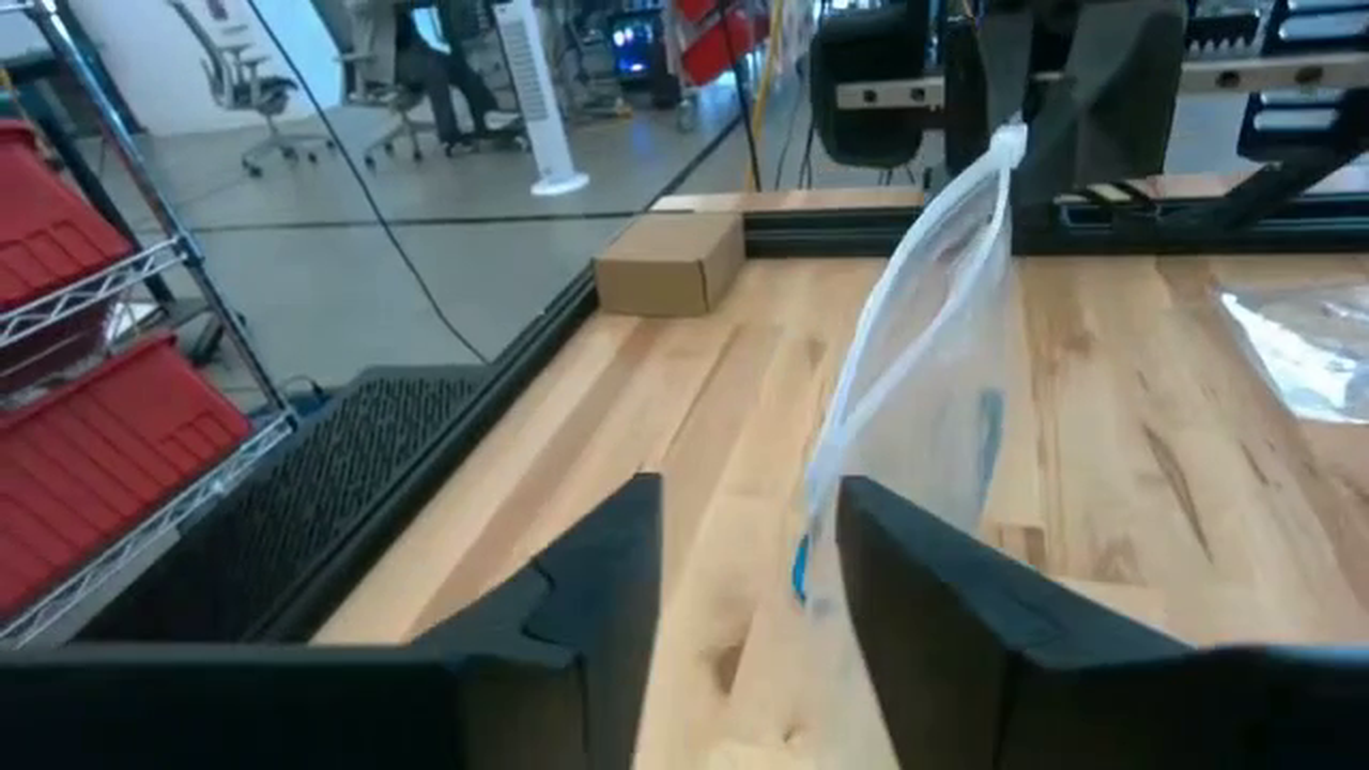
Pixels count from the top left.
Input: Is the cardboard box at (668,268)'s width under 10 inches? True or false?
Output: True
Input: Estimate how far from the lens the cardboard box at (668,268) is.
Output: Roughly 578 millimeters
